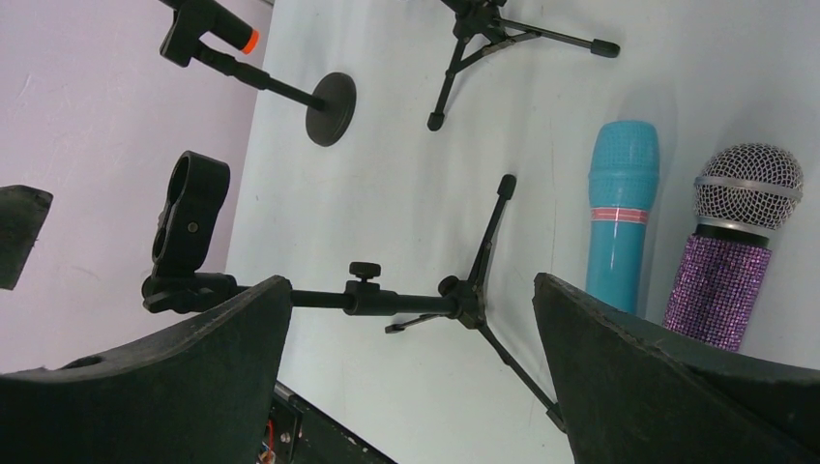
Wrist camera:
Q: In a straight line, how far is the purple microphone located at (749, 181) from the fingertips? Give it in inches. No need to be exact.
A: about 8 inches
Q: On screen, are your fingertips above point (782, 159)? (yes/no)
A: no
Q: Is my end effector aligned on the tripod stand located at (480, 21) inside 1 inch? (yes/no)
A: no
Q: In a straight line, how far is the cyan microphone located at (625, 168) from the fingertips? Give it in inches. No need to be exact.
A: about 8 inches
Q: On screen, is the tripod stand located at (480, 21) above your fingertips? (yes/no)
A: yes
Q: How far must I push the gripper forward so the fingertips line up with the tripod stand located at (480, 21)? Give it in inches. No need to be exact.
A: about 11 inches
